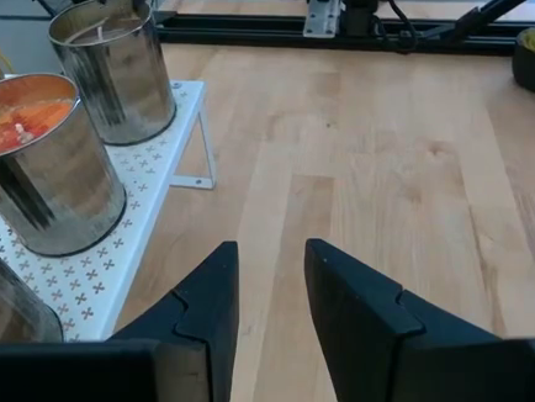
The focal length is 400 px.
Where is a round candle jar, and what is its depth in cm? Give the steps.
Pixel: (127, 111)
Edge pixels: (94, 1), (131, 143)
Apparent size = √((131 - 94)² + (143 - 1)²) = 147 px
Real size ≈ 10.6 cm
Distance = focal length · real size / apparent size = 400 · 10.6 / 147 = 28.8 cm
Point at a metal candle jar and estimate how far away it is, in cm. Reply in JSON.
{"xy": [46, 179], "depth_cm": 21.1}
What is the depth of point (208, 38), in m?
0.692
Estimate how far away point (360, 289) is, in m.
0.075
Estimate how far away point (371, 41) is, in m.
0.632
